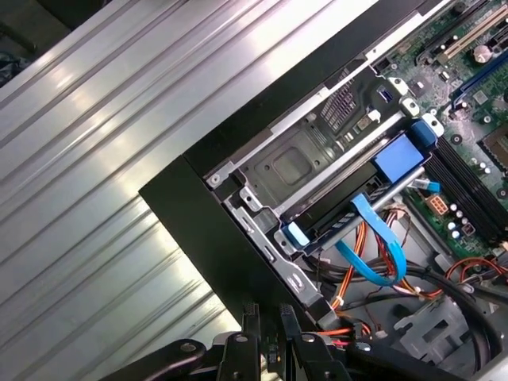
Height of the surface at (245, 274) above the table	7.0 inches
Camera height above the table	14.5 inches
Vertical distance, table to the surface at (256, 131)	7.0 inches
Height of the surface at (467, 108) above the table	0.8 inches
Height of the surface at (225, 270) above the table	7.0 inches
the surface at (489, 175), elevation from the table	0.8 inches
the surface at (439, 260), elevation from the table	0.6 inches
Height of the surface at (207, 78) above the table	0.0 inches
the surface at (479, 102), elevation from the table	0.8 inches
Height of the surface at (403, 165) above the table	6.4 inches
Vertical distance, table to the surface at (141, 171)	0.0 inches
